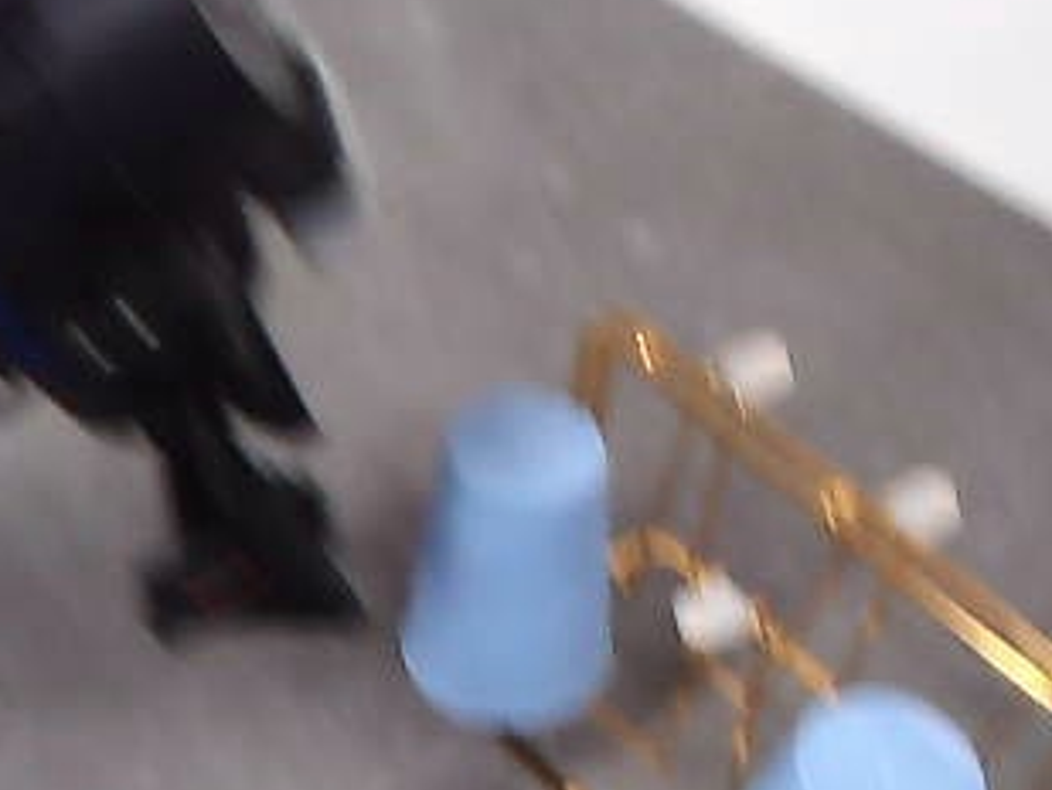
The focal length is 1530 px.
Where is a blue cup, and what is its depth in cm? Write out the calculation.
Location: (508, 618)
Edges: (420, 558), (604, 558)
Apparent span = 604 - 420 = 184 px
Physical span ≈ 6.3 cm
Depth = focal length * physical span / apparent span = 1530 * 6.3 / 184 = 52.4 cm
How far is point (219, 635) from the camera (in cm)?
64.9
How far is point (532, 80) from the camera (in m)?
0.926
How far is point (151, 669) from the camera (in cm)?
63.7
